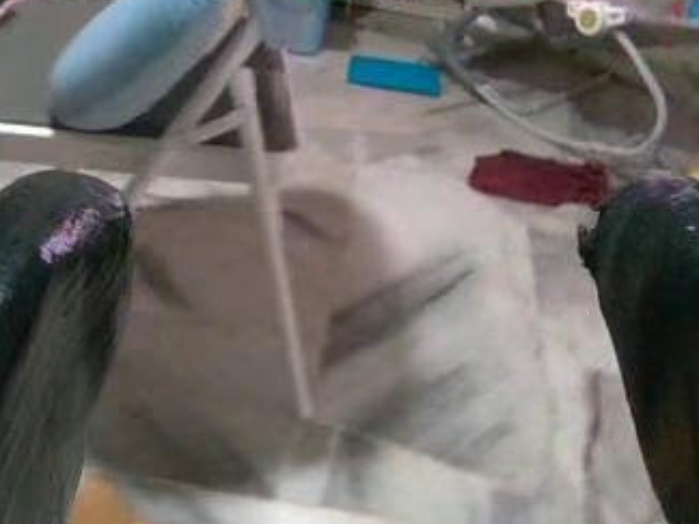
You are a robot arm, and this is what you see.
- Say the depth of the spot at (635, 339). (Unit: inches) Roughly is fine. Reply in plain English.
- The spot at (635, 339) has a depth from the camera of 4 inches.
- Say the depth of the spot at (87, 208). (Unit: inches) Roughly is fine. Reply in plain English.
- The spot at (87, 208) has a depth from the camera of 3 inches.
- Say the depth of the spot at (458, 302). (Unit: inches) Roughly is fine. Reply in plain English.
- The spot at (458, 302) has a depth from the camera of 53 inches.
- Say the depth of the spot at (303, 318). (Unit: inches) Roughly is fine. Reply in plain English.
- The spot at (303, 318) has a depth from the camera of 50 inches.
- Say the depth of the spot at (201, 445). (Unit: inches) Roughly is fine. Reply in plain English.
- The spot at (201, 445) has a depth from the camera of 42 inches.
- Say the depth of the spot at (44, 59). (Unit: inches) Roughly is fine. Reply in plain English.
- The spot at (44, 59) has a depth from the camera of 37 inches.
